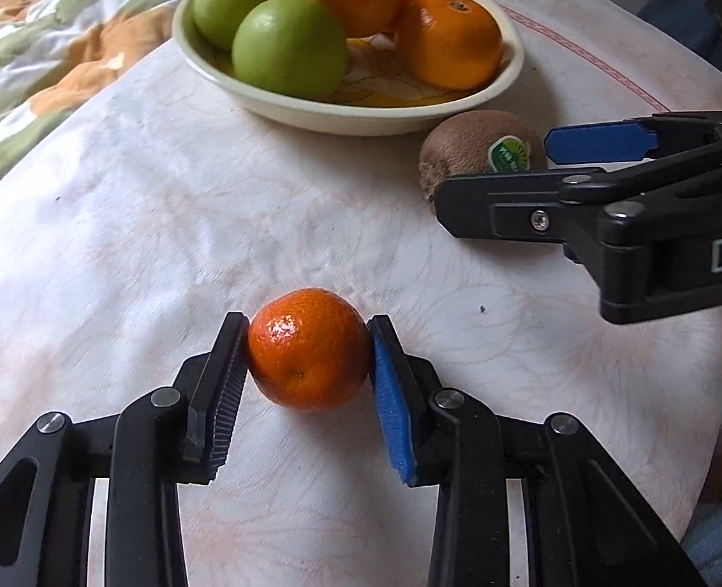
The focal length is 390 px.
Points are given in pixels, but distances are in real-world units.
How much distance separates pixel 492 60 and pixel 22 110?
590 mm

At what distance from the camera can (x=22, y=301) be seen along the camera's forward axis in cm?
12.4

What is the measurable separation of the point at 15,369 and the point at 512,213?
189 mm

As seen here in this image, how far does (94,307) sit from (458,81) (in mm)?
197

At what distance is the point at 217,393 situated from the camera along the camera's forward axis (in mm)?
84

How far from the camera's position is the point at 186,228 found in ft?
0.484

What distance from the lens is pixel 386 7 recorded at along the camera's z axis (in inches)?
5.86

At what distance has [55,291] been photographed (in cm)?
12.9

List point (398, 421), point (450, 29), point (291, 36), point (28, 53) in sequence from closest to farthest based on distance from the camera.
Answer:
point (398, 421)
point (291, 36)
point (450, 29)
point (28, 53)

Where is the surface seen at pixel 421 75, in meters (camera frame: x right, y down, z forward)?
(0.034, -0.107, 0.174)

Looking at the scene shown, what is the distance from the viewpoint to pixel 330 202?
0.161 meters

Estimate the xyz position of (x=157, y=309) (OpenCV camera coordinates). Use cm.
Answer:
(-7.7, 0.8, 13.5)

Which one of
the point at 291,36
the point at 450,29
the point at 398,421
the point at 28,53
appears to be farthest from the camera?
the point at 28,53

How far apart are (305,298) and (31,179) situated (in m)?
0.169

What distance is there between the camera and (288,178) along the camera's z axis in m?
0.162

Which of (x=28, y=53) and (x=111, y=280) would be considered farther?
(x=28, y=53)

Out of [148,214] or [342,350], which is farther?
[148,214]

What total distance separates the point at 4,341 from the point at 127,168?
0.102 meters

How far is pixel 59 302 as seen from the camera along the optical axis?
0.420 ft

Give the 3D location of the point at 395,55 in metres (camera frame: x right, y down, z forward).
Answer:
(0.024, -0.135, 0.195)

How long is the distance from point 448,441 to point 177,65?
0.760 ft

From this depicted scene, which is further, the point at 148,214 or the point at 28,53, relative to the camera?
the point at 28,53

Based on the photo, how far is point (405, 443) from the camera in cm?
7.9
